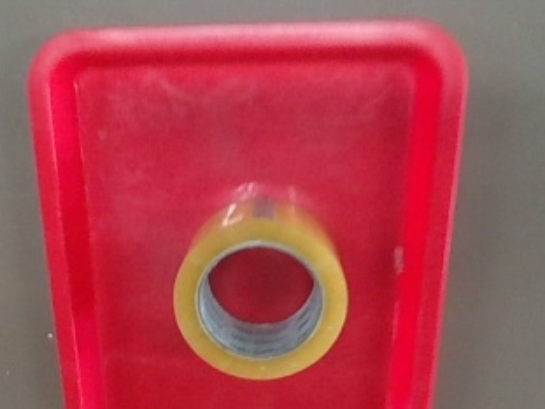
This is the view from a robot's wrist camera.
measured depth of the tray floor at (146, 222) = 19 inches
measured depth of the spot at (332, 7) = 17 inches
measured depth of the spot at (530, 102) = 18 inches
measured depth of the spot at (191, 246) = 17 inches
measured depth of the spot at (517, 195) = 19 inches
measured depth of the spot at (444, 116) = 17 inches
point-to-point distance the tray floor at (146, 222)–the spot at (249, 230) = 4 inches
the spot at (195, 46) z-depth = 17 inches
